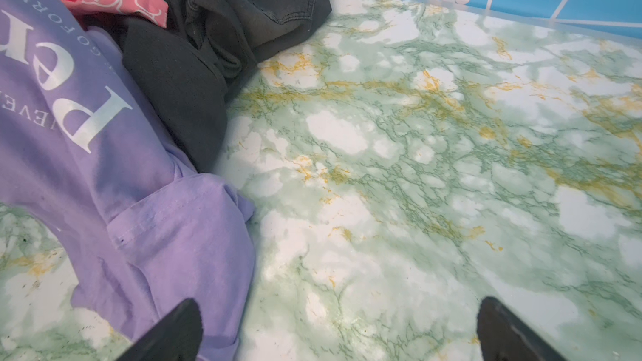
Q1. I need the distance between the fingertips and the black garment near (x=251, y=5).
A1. 363 mm

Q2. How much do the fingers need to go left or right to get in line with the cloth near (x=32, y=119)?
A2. left 218 mm

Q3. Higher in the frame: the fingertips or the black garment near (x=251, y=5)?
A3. the black garment near (x=251, y=5)

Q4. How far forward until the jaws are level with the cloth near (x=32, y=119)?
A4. 134 mm

